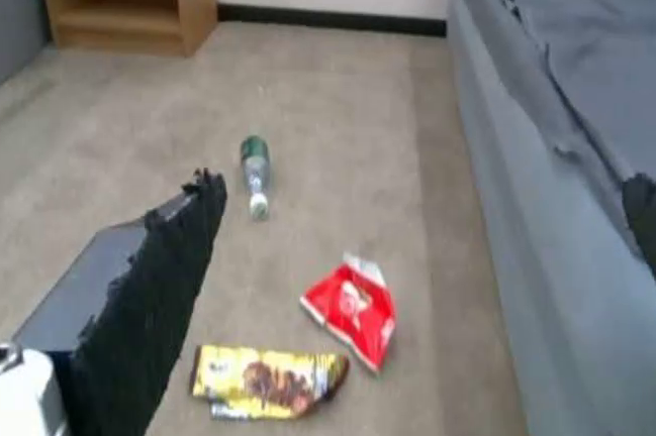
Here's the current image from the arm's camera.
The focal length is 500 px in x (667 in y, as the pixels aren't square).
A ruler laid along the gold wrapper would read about 187 mm.
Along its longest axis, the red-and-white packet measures 132 mm.
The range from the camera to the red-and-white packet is 729 mm.
